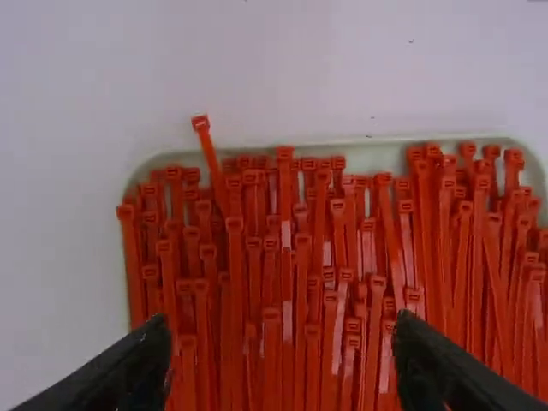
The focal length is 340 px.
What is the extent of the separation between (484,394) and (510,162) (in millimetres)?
202

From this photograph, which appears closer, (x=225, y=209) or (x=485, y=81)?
(x=225, y=209)

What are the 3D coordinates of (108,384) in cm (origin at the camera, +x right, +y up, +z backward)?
(-3.2, -3.3, -6.2)

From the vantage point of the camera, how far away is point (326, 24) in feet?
0.72

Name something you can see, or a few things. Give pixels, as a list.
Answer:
- cable ties [325, 274]

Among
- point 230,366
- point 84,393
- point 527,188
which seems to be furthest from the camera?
point 527,188

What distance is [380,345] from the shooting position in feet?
0.64

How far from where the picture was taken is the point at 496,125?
0.740ft

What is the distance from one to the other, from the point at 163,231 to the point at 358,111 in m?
0.14

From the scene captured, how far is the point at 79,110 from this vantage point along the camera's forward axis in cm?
19.7

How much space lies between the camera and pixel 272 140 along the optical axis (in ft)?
0.68

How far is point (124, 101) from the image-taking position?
0.20 metres

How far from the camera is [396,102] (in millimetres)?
220

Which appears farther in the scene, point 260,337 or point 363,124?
point 363,124

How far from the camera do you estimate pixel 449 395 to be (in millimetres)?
65

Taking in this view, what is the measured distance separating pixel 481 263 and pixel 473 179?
0.171 ft

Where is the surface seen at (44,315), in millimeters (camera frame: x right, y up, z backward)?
(-132, -60, -185)

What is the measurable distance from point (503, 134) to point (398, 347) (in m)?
0.20
